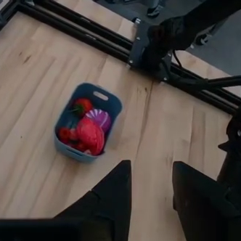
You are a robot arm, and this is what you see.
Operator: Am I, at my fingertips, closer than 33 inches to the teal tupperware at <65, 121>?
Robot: Yes
